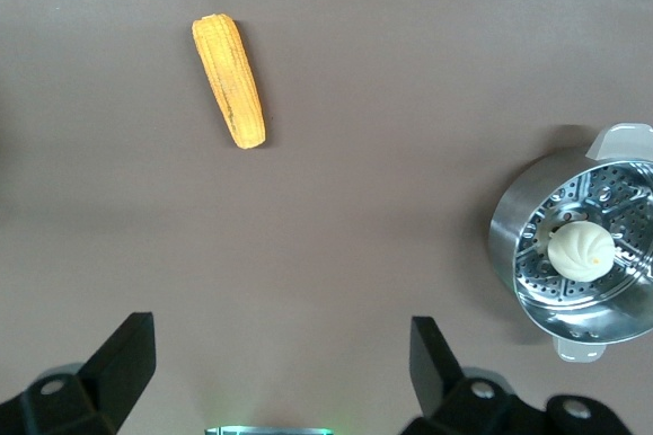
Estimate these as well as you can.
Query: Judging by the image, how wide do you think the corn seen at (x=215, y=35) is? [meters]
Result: 0.047 m
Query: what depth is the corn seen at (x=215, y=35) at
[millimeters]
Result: 471 mm
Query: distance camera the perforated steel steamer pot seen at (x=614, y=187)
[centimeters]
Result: 56.1 cm
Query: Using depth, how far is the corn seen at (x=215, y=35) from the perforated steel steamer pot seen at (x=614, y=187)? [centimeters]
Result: 53.1 cm
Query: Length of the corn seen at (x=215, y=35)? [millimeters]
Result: 152 mm
